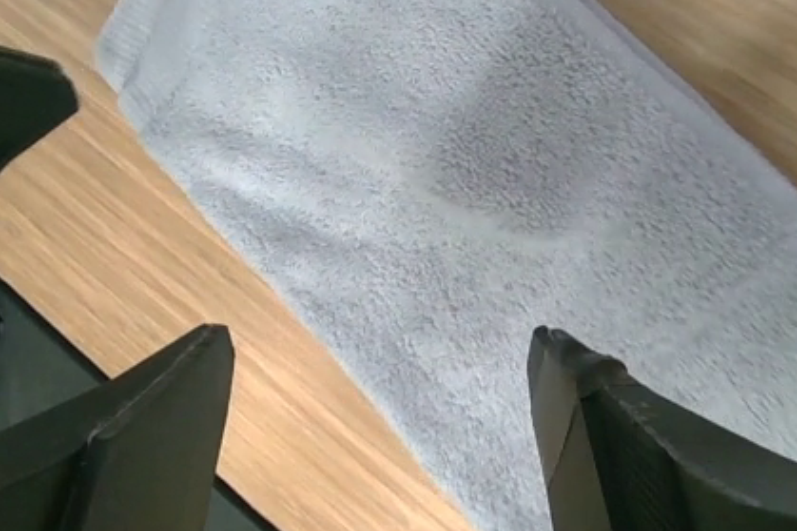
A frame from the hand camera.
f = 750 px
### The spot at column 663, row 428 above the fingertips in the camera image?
no

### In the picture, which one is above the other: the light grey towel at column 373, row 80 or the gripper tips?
the light grey towel at column 373, row 80

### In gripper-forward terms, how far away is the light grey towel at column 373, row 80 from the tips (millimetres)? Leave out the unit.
91

